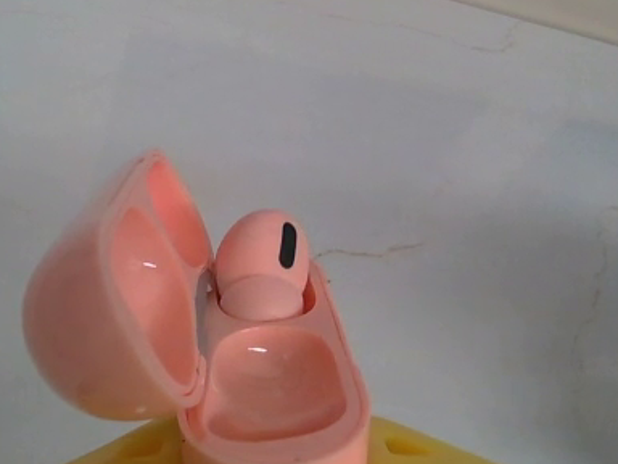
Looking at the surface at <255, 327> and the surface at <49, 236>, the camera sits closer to the surface at <255, 327>.
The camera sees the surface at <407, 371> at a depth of 31 cm.
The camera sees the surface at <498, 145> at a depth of 46 cm.
